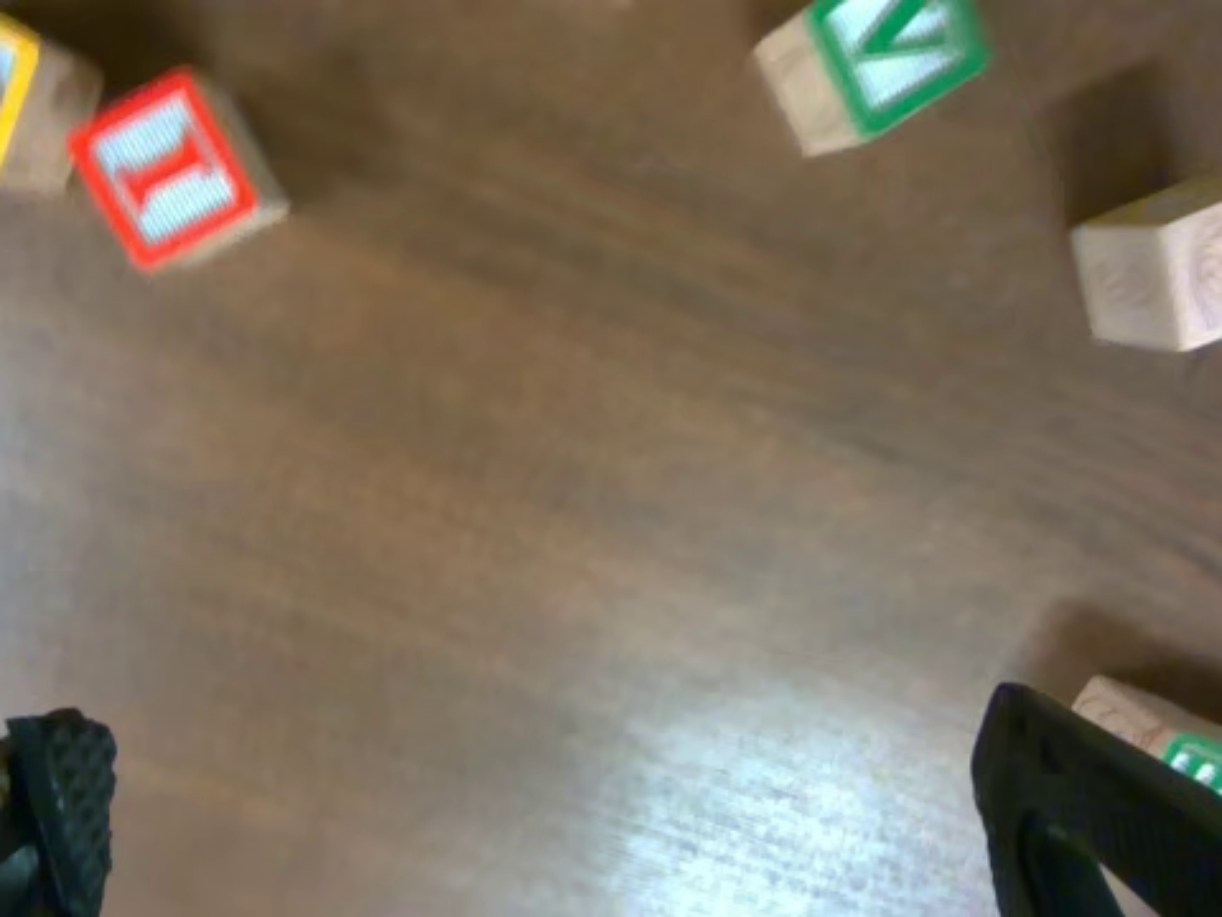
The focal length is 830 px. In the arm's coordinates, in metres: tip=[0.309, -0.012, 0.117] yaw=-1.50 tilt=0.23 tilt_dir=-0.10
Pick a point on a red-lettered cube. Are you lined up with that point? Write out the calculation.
Red-lettered cube: pixel (169, 156)
Spot straight below the gripper: (495, 480)
Error right in the image ≈ -0.067 m
Error up in the image ≈ 0.077 m
Image right, in the arm's axes = (cos(yaw), sin(yaw)) = (cos(-1.50), sin(-1.50)) = (0.071, -0.997)
Image up, in the arm's axes = (-sin(yaw), cos(yaw)) = (0.997, 0.071)
Move = error right × image right + error up × image up = -0.067 × (0.071, -0.997) + 0.077 × (0.997, 0.071) = (0.072, 0.072) m
New position = tip + move = (0.309, -0.012) + (0.072, 0.072) = (0.381, 0.060) m
Distance to move = √(0.072² + 0.072²) = 0.102 m
Lined up (within 0.02 m)? 0.102 ≥ 0.02, so no
